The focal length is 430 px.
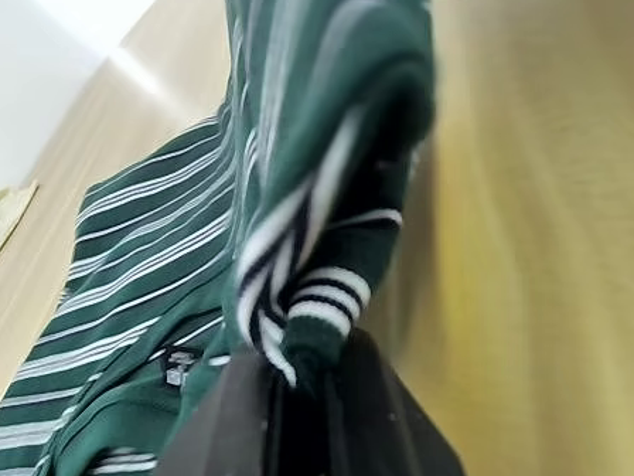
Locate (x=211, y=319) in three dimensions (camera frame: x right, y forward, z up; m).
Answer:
(-0.046, 0.182, -0.036)

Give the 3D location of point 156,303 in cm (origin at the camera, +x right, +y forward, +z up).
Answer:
(-8.4, 21.8, -3.5)

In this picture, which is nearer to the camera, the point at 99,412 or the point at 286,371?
the point at 286,371

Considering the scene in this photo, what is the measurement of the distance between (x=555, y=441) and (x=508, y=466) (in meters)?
0.012

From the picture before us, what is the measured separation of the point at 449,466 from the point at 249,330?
36 mm

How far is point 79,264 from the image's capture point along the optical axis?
315 millimetres

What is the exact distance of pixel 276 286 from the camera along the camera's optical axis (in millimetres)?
70

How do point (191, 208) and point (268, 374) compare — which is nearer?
point (268, 374)

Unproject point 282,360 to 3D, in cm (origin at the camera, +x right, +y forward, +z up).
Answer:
(-0.6, 7.0, -2.1)

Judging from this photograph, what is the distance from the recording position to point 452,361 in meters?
0.118

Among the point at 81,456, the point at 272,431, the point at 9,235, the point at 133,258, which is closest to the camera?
the point at 272,431

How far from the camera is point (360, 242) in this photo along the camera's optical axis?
7.3 centimetres

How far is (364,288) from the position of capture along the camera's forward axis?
73mm

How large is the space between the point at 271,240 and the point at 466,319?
0.257 feet

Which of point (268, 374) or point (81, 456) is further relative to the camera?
point (81, 456)

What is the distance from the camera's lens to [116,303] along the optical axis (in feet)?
0.789

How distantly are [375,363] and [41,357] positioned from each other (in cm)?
26.0

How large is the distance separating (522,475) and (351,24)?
0.098 metres

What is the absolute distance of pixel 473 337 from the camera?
4.69 inches

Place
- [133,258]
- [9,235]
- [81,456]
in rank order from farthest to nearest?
[9,235] → [133,258] → [81,456]

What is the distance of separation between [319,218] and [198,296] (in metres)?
0.143

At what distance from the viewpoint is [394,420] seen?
60 mm

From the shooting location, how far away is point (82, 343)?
9.37 inches
